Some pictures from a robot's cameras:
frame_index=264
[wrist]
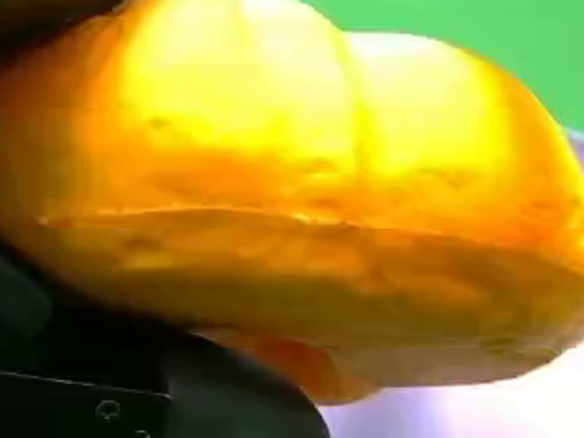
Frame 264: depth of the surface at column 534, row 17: 42.9 centimetres
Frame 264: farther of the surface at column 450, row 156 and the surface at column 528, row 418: the surface at column 528, row 418
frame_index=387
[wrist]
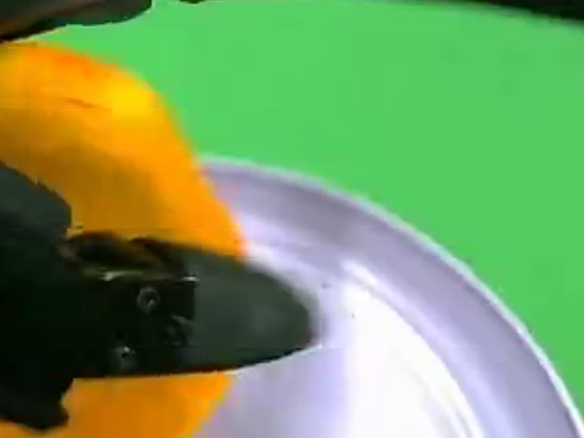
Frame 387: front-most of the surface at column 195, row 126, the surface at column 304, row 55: the surface at column 195, row 126
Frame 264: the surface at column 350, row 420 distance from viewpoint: 20.3 centimetres
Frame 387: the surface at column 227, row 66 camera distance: 35.7 centimetres
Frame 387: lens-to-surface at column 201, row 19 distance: 39.0 centimetres
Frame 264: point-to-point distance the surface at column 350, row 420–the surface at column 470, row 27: 28.5 centimetres
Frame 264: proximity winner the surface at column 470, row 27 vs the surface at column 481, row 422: the surface at column 481, row 422
